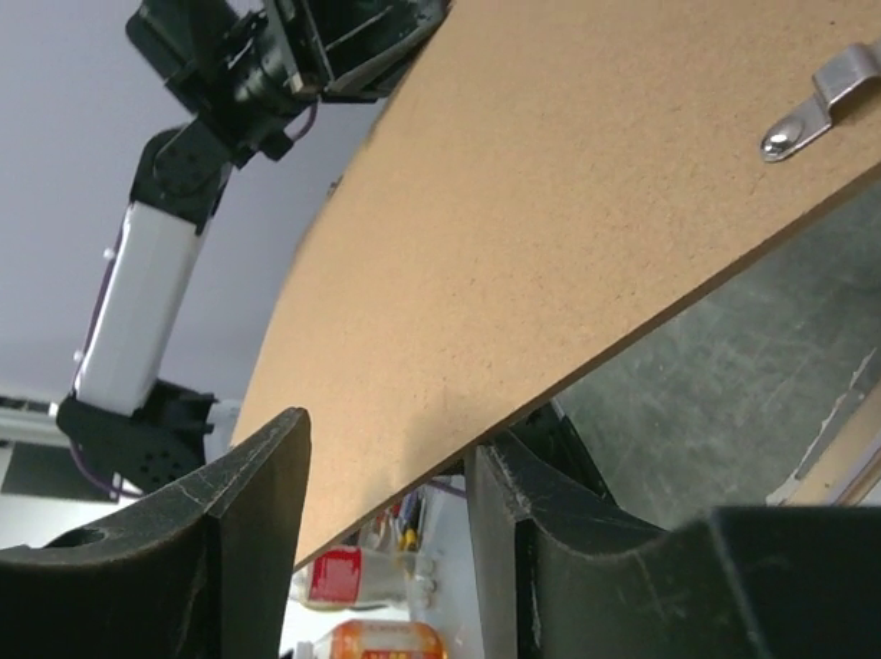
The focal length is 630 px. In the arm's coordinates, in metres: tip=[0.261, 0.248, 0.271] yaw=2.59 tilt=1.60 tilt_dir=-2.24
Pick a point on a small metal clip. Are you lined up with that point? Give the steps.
Small metal clip: pixel (875, 61)
Where the gripper would land, going straight down: (418, 425)
Gap right in the image ≈ 0.101 m
Gap up in the image ≈ -0.012 m (measured in the arm's xy plane; from this camera angle, the point appears above the landing spot)
Image right, in the arm's axes = (cos(yaw), sin(yaw)) = (cos(2.59), sin(2.59)) = (-0.852, 0.524)
Image up, in the arm's axes = (-sin(yaw), cos(yaw)) = (-0.524, -0.852)
Move = gap right * image right + gap up * image up = 0.101 * (-0.852, 0.524) + (-0.012) * (-0.524, -0.852) = (-0.080, 0.063) m
Goal = tip + move = (0.261, 0.248) + (-0.080, 0.063) = (0.181, 0.311) m
Length of the move = sqrt((-0.080)^2 + 0.063^2) = 0.102 m
Lined up (within 0.02 m)? 0.102 >= 0.02, so no
